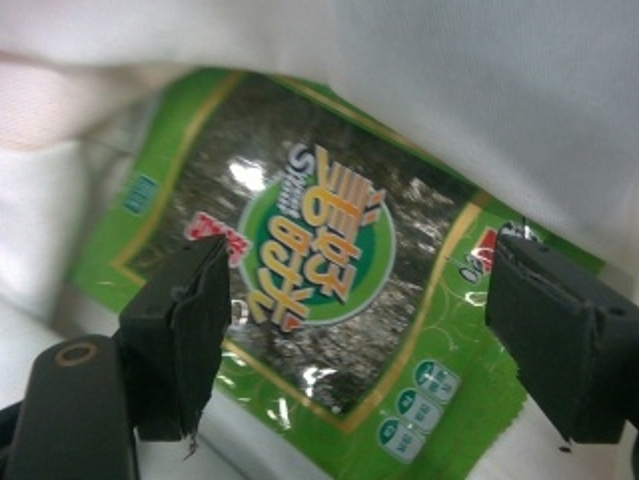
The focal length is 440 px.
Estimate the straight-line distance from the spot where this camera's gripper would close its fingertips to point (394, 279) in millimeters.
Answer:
25

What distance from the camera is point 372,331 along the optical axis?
0.131 m

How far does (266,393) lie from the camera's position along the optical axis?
0.437 feet

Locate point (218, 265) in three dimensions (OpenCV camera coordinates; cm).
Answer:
(-2.1, 0.5, 9.2)

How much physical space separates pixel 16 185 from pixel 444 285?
5.13 inches

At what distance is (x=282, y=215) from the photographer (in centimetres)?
14.1

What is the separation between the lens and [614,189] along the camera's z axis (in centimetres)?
11.6

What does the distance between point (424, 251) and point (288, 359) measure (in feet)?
0.174

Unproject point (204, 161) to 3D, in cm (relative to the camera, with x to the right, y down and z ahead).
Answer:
(-3.8, -2.6, 14.5)

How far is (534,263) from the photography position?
84mm

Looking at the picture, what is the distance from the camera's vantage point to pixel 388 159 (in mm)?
137

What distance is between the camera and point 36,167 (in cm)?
12.9

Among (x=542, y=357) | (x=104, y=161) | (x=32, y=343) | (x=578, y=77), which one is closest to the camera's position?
(x=542, y=357)

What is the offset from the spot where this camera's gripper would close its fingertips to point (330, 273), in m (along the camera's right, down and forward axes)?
(-0.006, 0.004, 0.024)

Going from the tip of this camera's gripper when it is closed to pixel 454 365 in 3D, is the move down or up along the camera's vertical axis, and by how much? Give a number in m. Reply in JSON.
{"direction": "down", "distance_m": 0.030}

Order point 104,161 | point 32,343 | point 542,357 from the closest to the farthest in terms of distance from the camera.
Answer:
1. point 542,357
2. point 32,343
3. point 104,161

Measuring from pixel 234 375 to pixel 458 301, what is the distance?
72mm

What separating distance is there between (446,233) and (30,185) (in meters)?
0.125

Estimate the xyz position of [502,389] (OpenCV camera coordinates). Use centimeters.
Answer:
(5.4, 4.4, 12.8)

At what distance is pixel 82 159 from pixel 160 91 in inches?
1.39

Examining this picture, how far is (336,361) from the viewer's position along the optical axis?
132mm

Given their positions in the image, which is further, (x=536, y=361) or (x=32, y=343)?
(x=32, y=343)

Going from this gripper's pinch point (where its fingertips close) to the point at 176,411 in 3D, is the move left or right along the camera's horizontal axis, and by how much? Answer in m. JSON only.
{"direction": "left", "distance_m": 0.033}

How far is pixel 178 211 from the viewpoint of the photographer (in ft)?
0.473

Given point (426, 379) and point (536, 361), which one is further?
point (426, 379)

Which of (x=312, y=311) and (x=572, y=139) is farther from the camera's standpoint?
(x=312, y=311)

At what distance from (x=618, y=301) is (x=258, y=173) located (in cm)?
10.6
